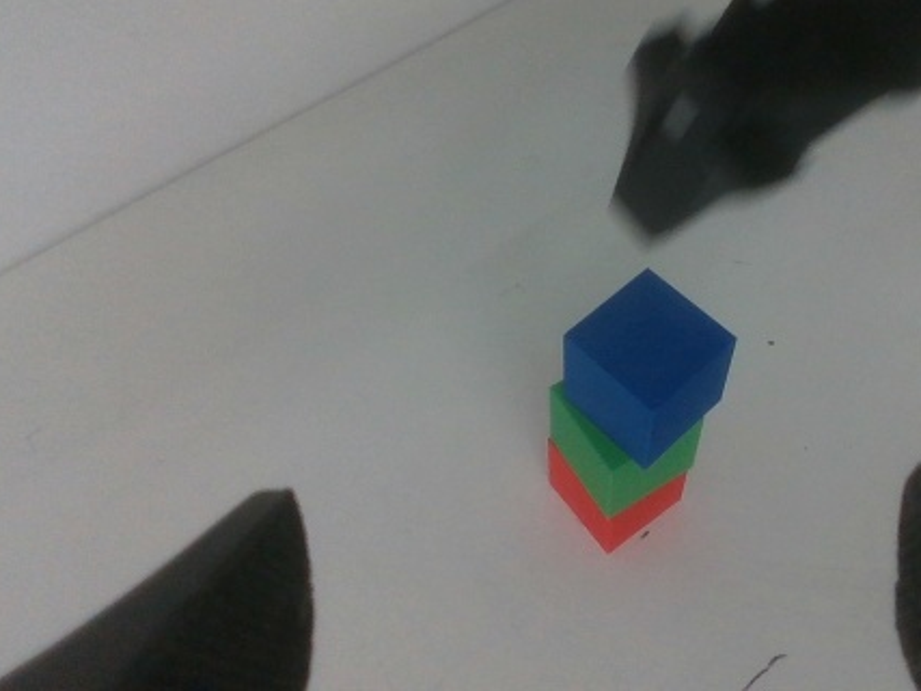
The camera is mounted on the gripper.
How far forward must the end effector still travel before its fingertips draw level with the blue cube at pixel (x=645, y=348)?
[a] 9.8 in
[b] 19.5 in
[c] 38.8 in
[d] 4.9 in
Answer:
[a] 9.8 in
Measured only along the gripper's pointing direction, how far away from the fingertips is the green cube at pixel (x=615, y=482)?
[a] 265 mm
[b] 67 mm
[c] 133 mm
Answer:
[a] 265 mm
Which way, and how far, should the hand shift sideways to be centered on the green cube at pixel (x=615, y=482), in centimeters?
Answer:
1.2 cm to the right
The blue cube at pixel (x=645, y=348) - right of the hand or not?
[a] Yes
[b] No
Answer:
[a] Yes
